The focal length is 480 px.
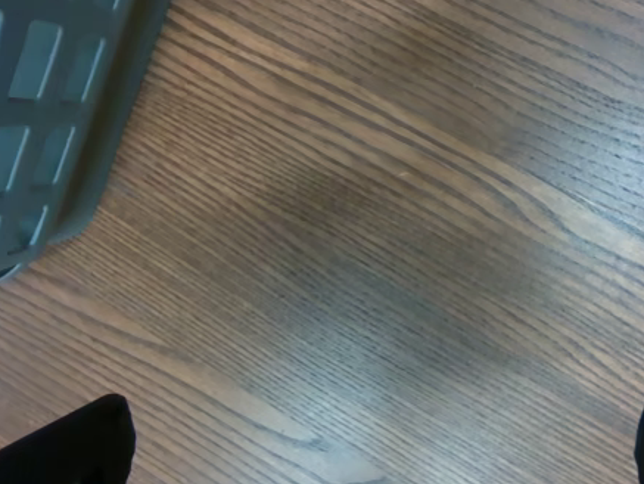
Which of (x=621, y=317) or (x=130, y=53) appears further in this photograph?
(x=130, y=53)

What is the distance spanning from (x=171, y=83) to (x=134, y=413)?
0.598 ft

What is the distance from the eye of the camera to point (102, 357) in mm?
283

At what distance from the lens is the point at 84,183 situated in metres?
0.246

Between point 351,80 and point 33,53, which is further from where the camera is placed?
point 351,80

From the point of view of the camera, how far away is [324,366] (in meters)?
0.240

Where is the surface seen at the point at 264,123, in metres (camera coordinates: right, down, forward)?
(-0.026, -0.055, 0.229)

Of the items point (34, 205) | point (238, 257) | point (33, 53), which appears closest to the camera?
point (33, 53)

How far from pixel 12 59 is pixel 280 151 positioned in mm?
103

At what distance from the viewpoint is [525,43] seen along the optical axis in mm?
188

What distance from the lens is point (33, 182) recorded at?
0.202 m

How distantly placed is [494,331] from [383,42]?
0.137 metres

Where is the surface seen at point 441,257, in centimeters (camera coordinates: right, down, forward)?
(5.4, 0.7, 21.2)

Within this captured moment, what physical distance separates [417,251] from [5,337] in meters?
0.252

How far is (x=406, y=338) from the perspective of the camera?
0.223m

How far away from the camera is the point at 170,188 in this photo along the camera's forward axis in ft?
0.823

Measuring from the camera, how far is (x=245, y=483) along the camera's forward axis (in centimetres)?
26.7

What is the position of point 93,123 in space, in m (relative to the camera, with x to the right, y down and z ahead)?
(-0.101, -0.053, 0.227)

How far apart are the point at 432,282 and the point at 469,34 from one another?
0.107 meters

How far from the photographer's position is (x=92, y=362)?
28.6 cm

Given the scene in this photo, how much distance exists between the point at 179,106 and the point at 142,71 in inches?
0.91

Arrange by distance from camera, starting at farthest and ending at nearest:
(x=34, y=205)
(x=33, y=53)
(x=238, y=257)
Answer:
(x=238, y=257) → (x=34, y=205) → (x=33, y=53)

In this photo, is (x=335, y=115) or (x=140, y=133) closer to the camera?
(x=335, y=115)
